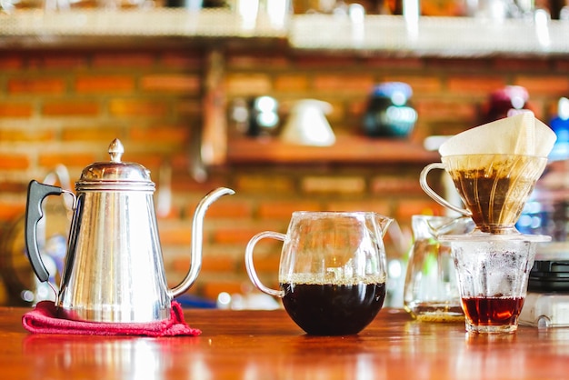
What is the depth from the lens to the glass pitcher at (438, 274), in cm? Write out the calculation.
Edges: (443, 216), (431, 321)
Physical size across the view: about 12.8 cm
Size in the image = sqrt((443 - 431)^2 + (321 - 216)^2) = 106 px
Focal length: about 1190 px
Distance from the camera = focal length * physical size / size in the image = 1190 * 12.8 / 106 = 143.7 cm
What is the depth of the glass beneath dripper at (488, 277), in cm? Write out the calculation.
Edges: (438, 239), (550, 239)
Physical size across the view: about 12.1 cm
Size in the image = 550 - 438 = 112 px
Distance from the camera = focal length * physical size / size in the image = 1190 * 12.1 / 112 = 128.6 cm
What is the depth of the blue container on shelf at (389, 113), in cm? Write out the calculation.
Edges: (389, 82), (389, 137)
Physical size across the view: about 13.6 cm
Size in the image = 137 - 82 = 55 px
Distance from the camera = focal length * physical size / size in the image = 1190 * 13.6 / 55 = 294.3 cm
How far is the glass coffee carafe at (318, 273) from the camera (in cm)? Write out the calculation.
Edges: (247, 273), (386, 273)
Physical size across the view: about 14.9 cm
Size in the image = 386 - 247 = 139 px
Distance from the camera = focal length * physical size / size in the image = 1190 * 14.9 / 139 = 127.6 cm
